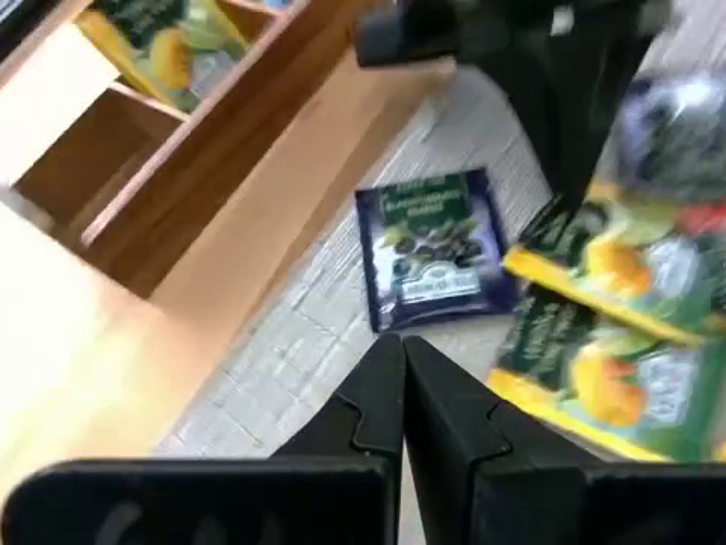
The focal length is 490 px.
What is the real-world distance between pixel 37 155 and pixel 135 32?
0.08 metres

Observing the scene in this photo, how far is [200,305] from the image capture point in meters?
0.25

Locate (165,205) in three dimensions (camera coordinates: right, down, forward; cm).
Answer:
(-10.1, -3.4, 24.9)

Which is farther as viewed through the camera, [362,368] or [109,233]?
[109,233]

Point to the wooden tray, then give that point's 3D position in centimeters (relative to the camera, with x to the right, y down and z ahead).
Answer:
(179,167), at (-9.2, -5.3, 24.6)

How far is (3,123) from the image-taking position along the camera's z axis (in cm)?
36.2

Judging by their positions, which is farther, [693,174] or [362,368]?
[693,174]

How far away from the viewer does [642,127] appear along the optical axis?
23.4 cm

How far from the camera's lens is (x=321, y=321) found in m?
0.23

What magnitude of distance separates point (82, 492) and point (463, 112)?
0.867 ft

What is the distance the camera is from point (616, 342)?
0.20m

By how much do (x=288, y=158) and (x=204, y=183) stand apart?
0.05 m

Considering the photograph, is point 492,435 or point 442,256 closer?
point 492,435

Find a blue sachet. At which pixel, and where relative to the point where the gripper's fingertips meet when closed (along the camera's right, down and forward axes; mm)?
[428,249], offset (21, -31, 125)

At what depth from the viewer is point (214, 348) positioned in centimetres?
23.9

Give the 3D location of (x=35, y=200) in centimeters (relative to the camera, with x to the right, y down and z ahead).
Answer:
(-17.8, -3.9, 26.4)

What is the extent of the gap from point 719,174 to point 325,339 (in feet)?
0.62

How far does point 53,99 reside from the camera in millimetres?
361

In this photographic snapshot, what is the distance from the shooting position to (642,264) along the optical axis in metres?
0.21
